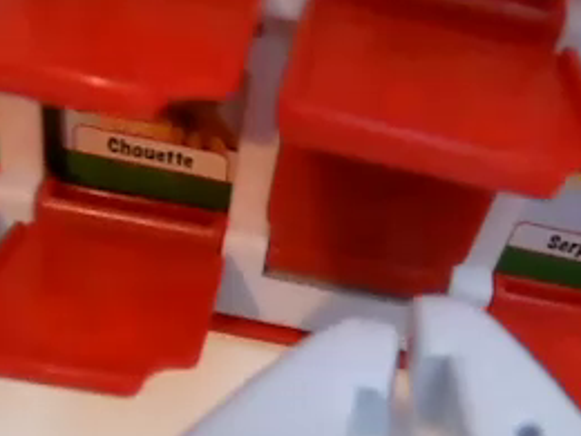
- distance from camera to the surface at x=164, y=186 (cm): 11.2
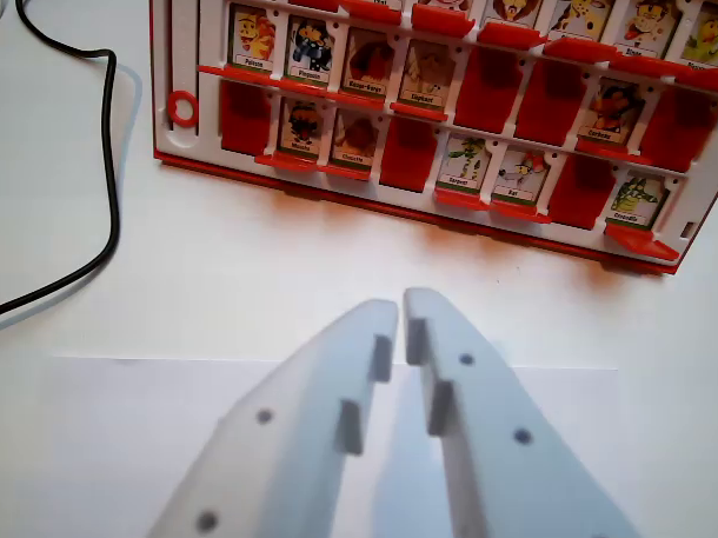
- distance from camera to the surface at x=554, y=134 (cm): 20.9
